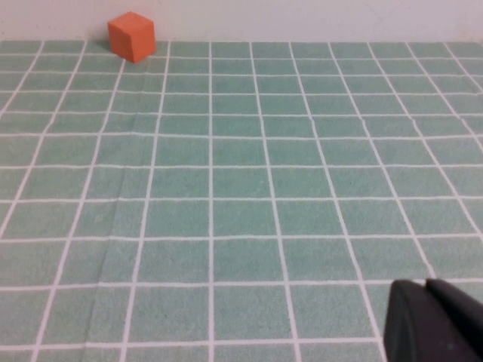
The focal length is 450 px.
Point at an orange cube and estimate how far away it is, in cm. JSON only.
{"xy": [132, 35], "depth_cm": 49.2}
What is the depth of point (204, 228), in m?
0.329
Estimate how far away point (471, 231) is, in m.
0.346
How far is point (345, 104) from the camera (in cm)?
47.4
